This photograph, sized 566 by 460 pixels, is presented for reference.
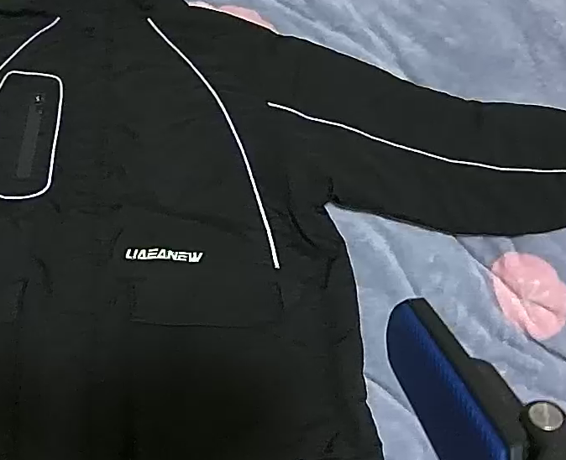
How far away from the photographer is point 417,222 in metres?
0.56

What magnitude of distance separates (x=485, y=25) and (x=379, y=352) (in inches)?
19.55

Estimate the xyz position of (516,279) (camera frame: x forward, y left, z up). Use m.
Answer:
(0.561, -0.279, -0.065)

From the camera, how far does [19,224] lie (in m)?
0.42

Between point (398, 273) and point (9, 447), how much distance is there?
1.311ft

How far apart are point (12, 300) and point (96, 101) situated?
23.0cm

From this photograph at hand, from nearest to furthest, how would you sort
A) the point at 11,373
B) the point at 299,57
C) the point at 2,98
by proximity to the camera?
the point at 11,373 < the point at 2,98 < the point at 299,57

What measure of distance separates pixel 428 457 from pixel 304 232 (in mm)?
257

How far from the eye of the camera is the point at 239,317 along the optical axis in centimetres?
45.0

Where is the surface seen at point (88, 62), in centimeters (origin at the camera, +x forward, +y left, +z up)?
(51.7, 21.3, 18.6)

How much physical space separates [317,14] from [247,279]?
0.40 meters

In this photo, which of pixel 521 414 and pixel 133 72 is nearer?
pixel 521 414

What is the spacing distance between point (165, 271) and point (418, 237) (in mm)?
277

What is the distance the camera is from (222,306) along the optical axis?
0.45 meters

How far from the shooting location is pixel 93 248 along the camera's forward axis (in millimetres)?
437

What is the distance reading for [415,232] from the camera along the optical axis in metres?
0.56

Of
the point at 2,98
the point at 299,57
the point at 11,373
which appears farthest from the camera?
the point at 299,57

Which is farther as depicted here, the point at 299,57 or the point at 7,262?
the point at 299,57

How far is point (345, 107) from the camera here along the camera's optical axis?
59.1 cm

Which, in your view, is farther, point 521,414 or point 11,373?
point 11,373

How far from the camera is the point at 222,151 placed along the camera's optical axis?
1.707ft

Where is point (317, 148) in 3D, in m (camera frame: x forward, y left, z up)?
(0.557, -0.038, 0.088)

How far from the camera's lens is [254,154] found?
0.53 m
